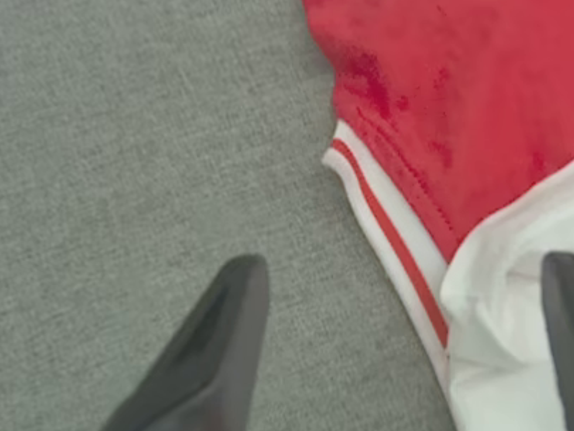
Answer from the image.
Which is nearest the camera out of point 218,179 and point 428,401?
point 428,401
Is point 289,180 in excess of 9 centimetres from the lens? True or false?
true
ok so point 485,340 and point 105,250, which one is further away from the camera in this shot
point 105,250
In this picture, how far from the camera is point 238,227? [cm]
19.2 centimetres
